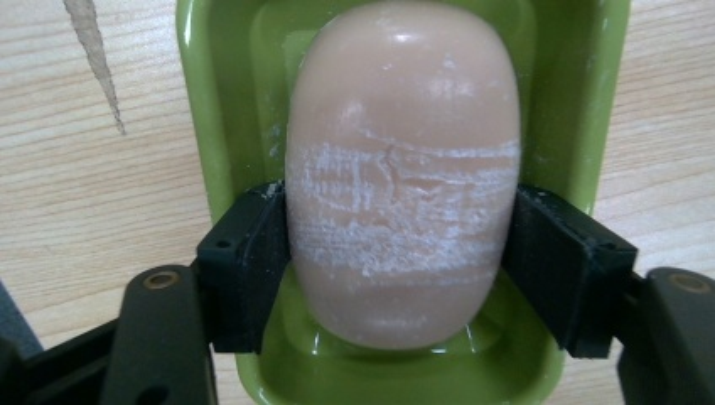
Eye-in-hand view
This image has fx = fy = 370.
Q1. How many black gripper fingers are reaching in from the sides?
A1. There are two black gripper fingers.

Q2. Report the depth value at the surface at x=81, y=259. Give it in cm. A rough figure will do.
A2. ~14 centimetres.

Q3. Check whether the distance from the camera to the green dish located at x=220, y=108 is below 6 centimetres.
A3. No.

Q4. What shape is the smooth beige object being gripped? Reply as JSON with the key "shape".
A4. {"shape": "oval"}

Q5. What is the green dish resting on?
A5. The green dish is resting on a light wood-grain surface.

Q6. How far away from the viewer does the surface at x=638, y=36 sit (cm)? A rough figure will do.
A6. ~11 centimetres.

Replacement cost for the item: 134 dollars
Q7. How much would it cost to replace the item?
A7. It would cost 134 dollars to replace the item.

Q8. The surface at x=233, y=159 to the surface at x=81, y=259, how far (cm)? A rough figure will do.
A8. ~9 centimetres.

